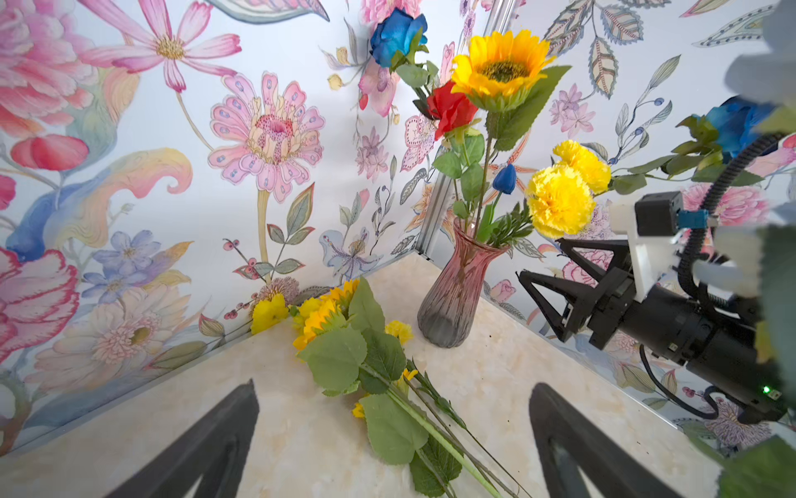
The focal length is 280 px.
Prompt: Making a collage where they overlap and the real depth order is kept, which of the pink vase at (446, 313) or the sunflower at (496, 75) goes in front?
Response: the sunflower

Prompt: Were the pink vase at (446, 313) dragged directly away from the gripper, would it drift right or left in this view?
Response: right

Prompt: A caption banner slides in from one edge of the photo. From which edge, bottom or top, must it come to cover the pink vase at (446, 313) before the sunflower at (496, 75)?
Response: bottom

